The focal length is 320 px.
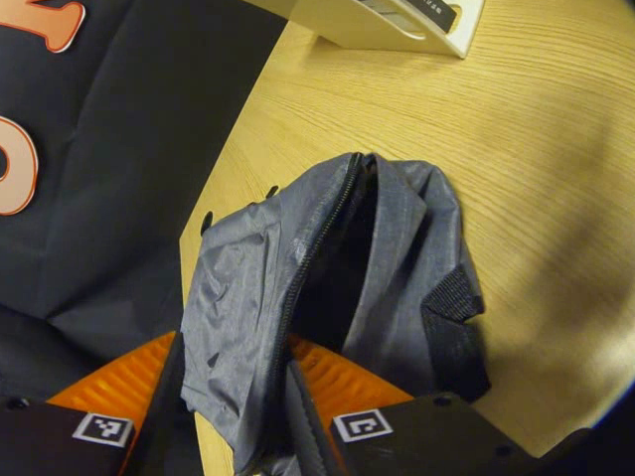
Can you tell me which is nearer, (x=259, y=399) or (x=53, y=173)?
(x=259, y=399)

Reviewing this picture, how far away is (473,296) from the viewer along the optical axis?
155mm

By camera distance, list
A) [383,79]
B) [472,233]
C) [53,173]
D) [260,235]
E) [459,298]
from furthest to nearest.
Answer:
[53,173] > [260,235] > [383,79] > [472,233] > [459,298]

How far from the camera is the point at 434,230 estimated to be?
0.611 feet

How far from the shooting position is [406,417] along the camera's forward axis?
0.073 meters

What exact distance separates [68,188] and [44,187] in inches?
2.52

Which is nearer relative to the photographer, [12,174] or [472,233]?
[472,233]

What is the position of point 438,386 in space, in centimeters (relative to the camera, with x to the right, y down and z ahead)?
(7.2, 8.9, 14.6)

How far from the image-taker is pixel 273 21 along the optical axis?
0.547 metres

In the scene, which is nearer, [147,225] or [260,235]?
[260,235]

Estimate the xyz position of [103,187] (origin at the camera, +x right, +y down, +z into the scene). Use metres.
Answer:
(-0.486, -0.127, 0.601)

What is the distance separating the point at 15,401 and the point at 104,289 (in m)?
0.929

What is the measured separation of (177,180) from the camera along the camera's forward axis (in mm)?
680

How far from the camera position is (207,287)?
15.52 inches

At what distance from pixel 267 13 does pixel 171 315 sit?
1.036 m

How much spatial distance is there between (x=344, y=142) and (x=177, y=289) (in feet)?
2.626

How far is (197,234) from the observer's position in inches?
26.08

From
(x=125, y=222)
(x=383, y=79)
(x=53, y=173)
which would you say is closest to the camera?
(x=383, y=79)

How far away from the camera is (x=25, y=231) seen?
55.9 centimetres

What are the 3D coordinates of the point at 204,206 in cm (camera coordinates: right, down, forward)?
(-25.0, -7.9, 66.8)

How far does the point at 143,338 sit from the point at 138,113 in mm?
834

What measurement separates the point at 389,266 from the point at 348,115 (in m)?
0.228

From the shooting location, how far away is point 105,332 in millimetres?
856
